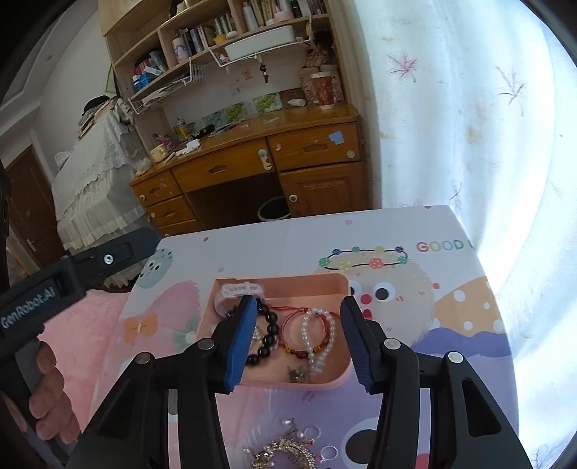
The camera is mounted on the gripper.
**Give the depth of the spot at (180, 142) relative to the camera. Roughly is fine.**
approx. 121 cm

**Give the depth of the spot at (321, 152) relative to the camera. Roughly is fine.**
approx. 78 cm

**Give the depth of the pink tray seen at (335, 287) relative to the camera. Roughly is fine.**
approx. 27 cm

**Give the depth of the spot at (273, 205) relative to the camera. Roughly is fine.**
approx. 131 cm

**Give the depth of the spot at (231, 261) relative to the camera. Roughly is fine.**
approx. 38 cm

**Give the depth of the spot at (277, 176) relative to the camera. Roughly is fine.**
approx. 90 cm

